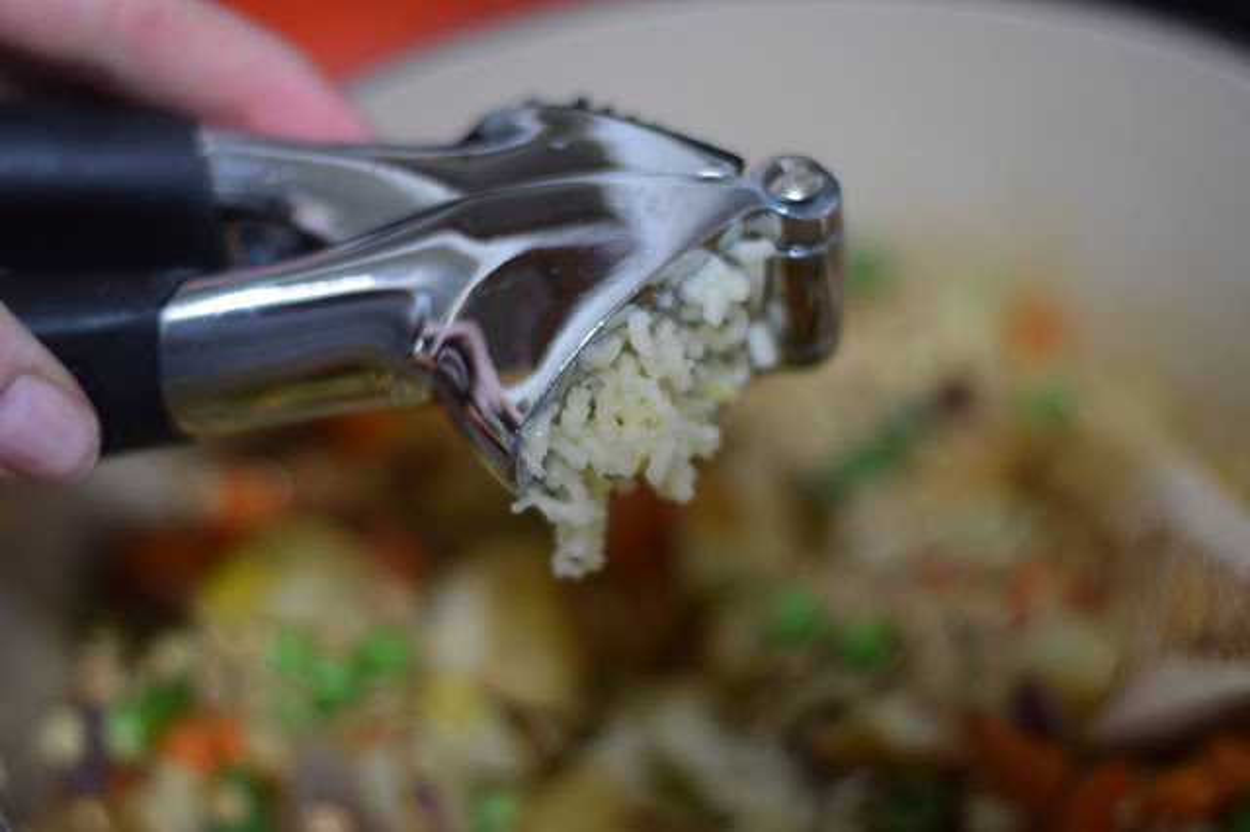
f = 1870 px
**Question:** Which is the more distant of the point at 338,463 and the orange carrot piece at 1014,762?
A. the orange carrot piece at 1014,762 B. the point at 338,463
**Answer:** B. the point at 338,463

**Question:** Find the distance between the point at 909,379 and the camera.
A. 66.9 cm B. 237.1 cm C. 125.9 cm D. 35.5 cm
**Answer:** D. 35.5 cm

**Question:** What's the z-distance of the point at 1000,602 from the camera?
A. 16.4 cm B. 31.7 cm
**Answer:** B. 31.7 cm

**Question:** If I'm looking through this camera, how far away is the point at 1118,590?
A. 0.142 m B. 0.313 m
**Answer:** B. 0.313 m

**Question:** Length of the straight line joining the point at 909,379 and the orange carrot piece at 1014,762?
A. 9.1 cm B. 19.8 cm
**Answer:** A. 9.1 cm

